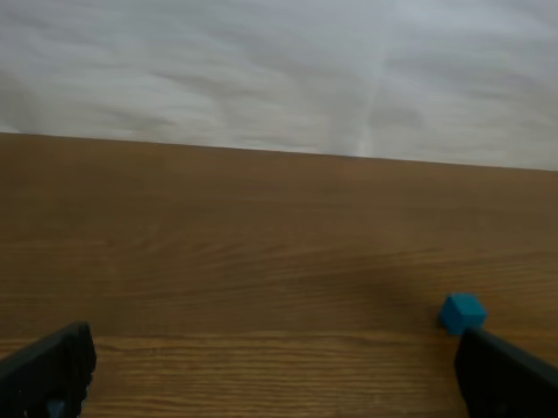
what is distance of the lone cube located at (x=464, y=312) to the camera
Maybe 33.9 centimeters.

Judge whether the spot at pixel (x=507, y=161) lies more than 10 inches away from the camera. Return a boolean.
true

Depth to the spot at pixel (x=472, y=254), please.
Looks like 46.2 centimeters.

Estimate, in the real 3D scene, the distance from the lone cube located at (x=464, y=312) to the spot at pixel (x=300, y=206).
Roughly 23.5 centimeters.

